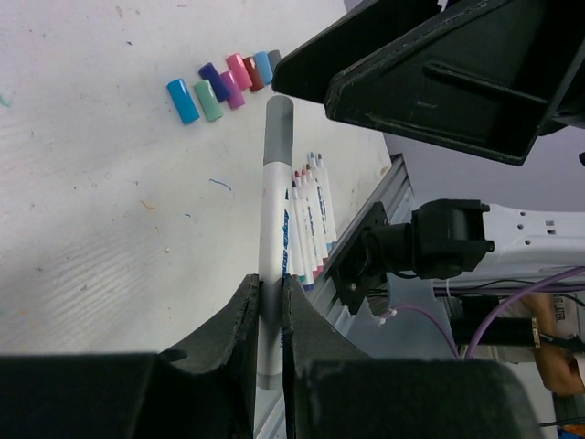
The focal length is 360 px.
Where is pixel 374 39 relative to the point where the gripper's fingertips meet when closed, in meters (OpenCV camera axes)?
(0.043, -0.108, 0.013)

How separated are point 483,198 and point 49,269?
70.6 centimetres

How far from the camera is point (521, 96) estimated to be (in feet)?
0.422

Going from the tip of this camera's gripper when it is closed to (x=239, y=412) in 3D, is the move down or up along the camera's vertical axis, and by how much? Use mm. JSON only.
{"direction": "down", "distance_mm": 19}

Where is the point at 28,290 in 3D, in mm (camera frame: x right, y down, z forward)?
(-130, 33, 170)

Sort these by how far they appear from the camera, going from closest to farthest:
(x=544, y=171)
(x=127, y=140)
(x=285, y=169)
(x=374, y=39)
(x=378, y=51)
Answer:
(x=378, y=51) < (x=285, y=169) < (x=374, y=39) < (x=127, y=140) < (x=544, y=171)

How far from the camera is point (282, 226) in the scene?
143 mm

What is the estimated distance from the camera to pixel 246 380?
91 mm

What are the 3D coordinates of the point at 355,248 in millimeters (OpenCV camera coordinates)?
(72, 33, 452)

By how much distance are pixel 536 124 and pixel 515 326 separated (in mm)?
799

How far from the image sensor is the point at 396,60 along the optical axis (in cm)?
11.4

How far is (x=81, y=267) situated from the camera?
192mm

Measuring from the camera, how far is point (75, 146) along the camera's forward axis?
0.650 feet

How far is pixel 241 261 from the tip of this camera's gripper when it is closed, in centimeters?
15.4

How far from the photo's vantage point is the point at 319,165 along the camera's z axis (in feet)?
1.387

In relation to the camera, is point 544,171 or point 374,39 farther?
point 544,171

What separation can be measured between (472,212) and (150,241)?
343 mm

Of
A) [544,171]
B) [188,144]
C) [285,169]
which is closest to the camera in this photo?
[285,169]

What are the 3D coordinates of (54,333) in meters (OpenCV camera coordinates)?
(-0.123, 0.056, 0.177)

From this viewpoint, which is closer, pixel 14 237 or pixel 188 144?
pixel 14 237

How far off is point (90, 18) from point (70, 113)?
6.6 cm

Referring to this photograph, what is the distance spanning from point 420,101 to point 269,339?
0.102 meters

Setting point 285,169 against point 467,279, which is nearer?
point 285,169

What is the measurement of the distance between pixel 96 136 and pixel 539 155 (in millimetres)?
673

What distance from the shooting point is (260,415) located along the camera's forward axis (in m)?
0.287

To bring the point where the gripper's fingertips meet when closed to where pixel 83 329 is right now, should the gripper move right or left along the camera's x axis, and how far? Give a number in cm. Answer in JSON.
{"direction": "left", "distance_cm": 10.6}

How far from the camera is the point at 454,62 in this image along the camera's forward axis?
12.2cm
